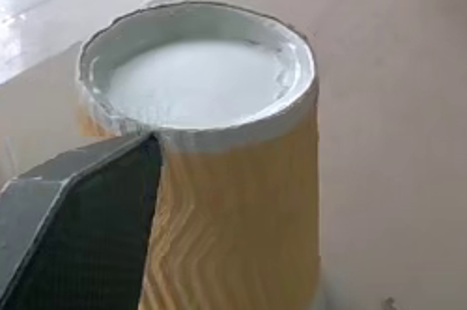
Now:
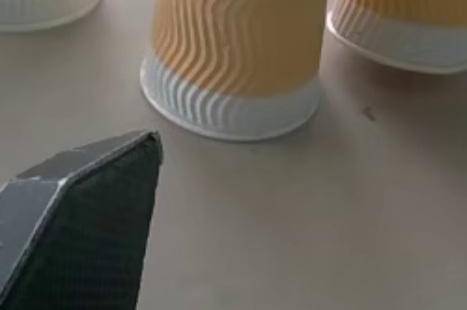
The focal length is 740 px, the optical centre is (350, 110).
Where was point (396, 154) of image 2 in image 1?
out of view
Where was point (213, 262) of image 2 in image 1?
out of view
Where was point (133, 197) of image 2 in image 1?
on the gripper
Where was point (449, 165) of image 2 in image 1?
out of view
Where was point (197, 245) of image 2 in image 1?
out of view
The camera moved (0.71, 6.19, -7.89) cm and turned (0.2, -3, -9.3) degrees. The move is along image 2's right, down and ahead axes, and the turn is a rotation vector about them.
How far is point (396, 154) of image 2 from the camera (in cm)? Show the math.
Same point in image 1: out of view, so can't triangulate
Estimated depth ≈ 28.1 cm
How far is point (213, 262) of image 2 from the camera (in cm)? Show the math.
Same point in image 1: out of view, so can't triangulate
Estimated depth ≈ 22.3 cm
